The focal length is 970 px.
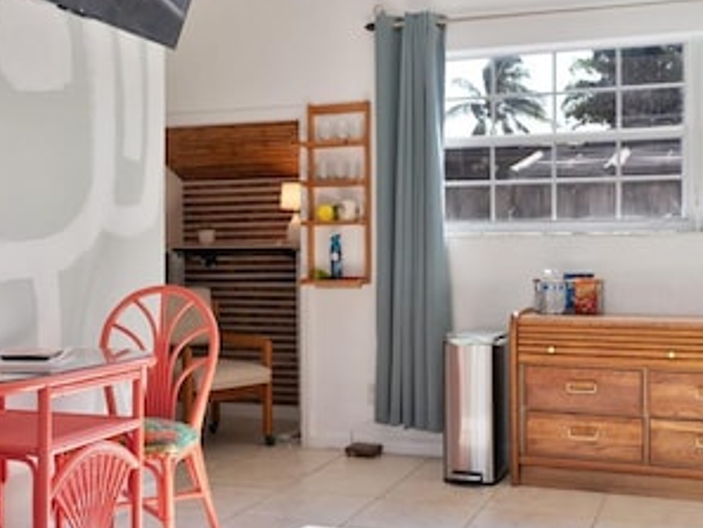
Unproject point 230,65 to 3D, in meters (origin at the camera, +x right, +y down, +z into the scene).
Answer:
(-0.70, -1.15, 5.54)

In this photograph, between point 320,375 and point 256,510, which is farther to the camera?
point 320,375

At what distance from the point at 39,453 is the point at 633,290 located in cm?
322

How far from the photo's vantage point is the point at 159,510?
331cm

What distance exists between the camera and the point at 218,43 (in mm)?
5560

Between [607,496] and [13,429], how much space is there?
2.73m

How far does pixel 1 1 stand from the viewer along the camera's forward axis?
3.33m

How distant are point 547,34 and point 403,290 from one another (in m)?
1.50

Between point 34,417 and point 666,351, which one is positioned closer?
point 34,417

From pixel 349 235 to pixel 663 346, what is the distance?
1807 millimetres

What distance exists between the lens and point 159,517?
10.8 feet

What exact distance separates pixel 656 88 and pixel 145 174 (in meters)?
2.58

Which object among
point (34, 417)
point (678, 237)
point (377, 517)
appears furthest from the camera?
point (678, 237)

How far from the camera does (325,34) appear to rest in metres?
5.34

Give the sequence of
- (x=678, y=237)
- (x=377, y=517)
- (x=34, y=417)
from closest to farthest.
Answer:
(x=34, y=417) < (x=377, y=517) < (x=678, y=237)

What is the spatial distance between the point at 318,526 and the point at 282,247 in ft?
8.30

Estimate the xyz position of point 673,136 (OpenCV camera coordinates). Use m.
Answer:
(1.60, -0.64, 4.89)

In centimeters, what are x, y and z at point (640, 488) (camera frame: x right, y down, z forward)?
(129, 101, 444)

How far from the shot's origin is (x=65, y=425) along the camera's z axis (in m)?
2.95

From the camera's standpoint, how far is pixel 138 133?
4129 millimetres

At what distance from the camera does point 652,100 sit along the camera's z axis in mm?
4937

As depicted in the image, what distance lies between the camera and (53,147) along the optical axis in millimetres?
3612
